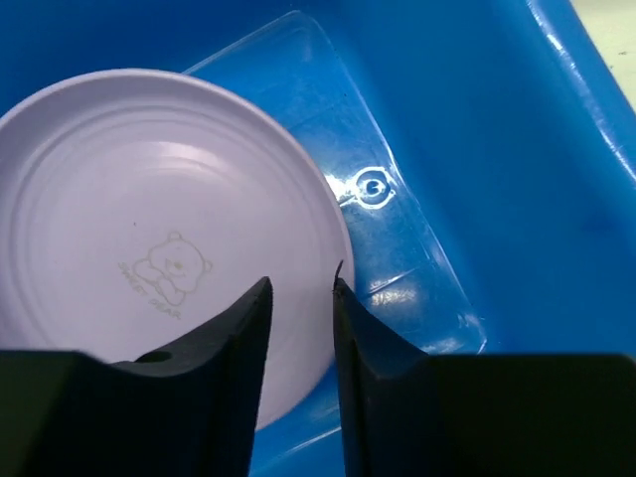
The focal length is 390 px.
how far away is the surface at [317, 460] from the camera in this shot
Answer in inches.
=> ~8.8 in
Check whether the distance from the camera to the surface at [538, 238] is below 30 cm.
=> Yes
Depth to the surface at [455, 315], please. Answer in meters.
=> ~0.225 m
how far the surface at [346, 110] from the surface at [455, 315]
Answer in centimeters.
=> ~13.6 cm
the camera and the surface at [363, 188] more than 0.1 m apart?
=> Yes
